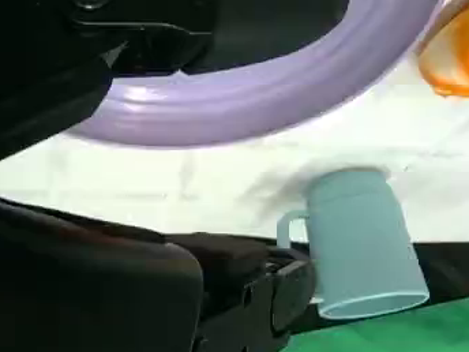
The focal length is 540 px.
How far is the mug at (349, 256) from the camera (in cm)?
40.8
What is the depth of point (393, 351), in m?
0.788
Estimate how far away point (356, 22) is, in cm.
24.0
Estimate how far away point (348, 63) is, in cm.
25.5
